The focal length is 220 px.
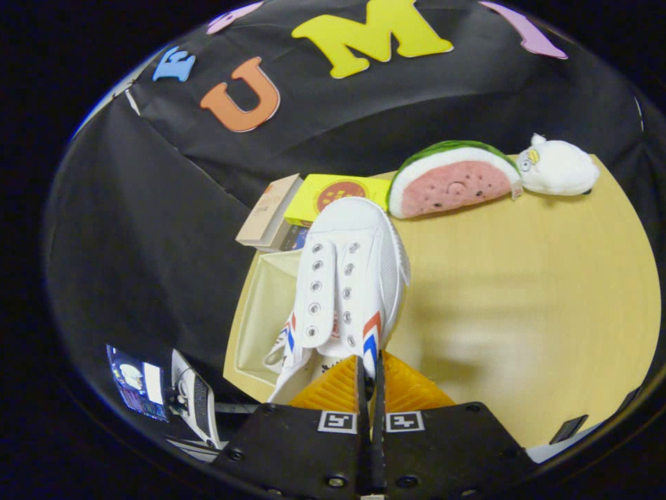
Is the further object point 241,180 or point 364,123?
point 241,180

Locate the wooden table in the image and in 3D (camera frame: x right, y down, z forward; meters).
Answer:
(536, 298), at (0.322, 0.090, 0.239)

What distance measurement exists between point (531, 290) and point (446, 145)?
35.3cm

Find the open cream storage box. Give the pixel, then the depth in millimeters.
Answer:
[259, 313], 407 millimeters

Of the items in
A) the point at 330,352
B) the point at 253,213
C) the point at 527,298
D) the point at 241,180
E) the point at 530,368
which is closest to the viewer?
the point at 330,352

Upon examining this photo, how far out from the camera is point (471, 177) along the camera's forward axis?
33.4cm

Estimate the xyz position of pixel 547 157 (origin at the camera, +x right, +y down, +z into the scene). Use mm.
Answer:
(382, -211, 229)

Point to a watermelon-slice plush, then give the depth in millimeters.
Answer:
[454, 184], 355 millimeters

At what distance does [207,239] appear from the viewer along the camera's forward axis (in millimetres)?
944

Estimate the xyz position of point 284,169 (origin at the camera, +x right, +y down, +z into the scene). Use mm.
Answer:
(-198, -350, 800)

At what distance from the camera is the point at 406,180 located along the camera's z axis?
404 millimetres

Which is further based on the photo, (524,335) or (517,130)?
(517,130)

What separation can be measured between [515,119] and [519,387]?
71.5 cm

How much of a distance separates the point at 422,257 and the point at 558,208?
13.23 inches

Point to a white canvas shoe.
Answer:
(349, 278)

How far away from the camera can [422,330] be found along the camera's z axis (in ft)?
1.09

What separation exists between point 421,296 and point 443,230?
0.558 feet

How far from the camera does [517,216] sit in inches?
13.00

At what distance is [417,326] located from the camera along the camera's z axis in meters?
0.34

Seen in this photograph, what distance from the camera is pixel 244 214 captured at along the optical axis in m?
1.05

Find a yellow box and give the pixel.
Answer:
(336, 195)

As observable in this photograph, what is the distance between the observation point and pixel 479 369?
0.775 ft

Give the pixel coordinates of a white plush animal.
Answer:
[560,170]
